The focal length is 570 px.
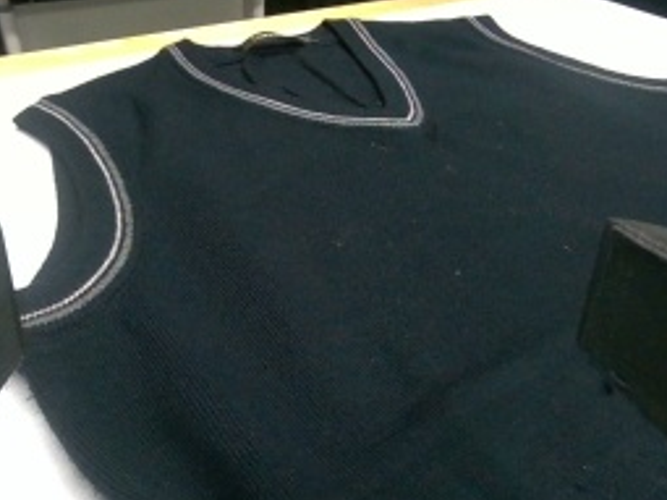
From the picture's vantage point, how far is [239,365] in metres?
0.183

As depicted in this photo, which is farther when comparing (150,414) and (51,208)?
(51,208)

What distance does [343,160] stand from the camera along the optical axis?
295mm

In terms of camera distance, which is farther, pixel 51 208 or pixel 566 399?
pixel 51 208

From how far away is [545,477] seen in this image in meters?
0.167

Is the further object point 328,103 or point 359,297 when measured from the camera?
point 328,103

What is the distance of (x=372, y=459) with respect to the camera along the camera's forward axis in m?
0.162

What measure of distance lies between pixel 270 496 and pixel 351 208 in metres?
0.146

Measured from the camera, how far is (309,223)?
25.1 centimetres

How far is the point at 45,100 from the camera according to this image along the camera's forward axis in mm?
334

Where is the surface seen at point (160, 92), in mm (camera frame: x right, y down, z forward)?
(-109, -99, 352)

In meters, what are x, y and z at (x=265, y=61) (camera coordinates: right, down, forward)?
(-0.050, -0.136, 0.415)

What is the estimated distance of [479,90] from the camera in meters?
0.383

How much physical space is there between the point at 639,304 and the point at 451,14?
0.546 meters

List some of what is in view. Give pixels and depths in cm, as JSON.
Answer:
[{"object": "vest", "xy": [346, 286], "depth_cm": 22.2}]

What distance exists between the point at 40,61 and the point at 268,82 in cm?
20.2

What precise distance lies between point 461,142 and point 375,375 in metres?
0.178

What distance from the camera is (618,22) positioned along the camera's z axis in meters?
0.589
